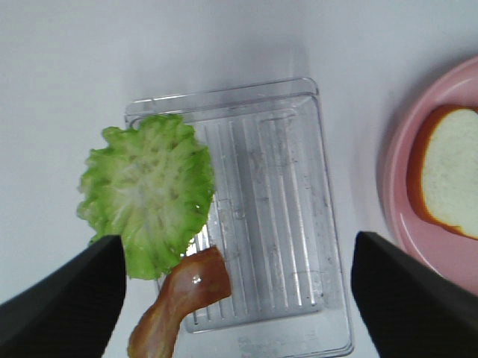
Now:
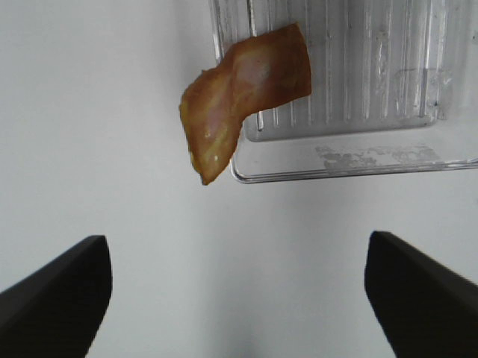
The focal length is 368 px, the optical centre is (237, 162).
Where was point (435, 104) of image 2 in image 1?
[321, 295]
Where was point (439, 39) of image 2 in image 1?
[313, 252]
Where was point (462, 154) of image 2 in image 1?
[348, 331]
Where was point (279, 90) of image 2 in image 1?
[207, 294]
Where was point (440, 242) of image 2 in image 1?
out of view
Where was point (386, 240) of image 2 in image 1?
on the gripper
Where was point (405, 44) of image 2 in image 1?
[292, 256]
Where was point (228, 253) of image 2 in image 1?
out of view
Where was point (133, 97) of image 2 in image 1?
hidden
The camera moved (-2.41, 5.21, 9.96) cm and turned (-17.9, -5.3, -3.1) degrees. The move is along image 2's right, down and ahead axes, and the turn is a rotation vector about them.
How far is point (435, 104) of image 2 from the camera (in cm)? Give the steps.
Same point in image 1: (321, 295)
Lens distortion: small
Corrected for the turn = (321, 295) rotated by (17.9, 5.3, 3.1) degrees = (347, 181)
Disparity in x = 347 - 435 = -88 px
Pixels from centre = 347 - 237 = 110 px
Depth = (focal length · move right - pixels from centre · move ahead) / disparity = (368 · (-2.41) - 110 · 9.96) / (-88) = (-886.88 - 1095.6) / (-88) = -1982.48 / (-88) = 22.5 cm
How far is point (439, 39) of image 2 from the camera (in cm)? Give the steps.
Same point in image 1: (313, 252)
Lens distortion: small
Corrected for the turn = (313, 252) rotated by (17.9, 5.3, 3.1) degrees = (345, 141)
Disparity in y = 141 - 39 = 102 px
Pixels from centre = 141 - 162 = -21 px
Depth = (focal length · move down - pixels from centre · move ahead) / disparity = (368 · 5.21 - (-21) · 9.96) / 102 = (1917.28 - (-209.16)) / 102 = 2126.44 / 102 = 20.8 cm
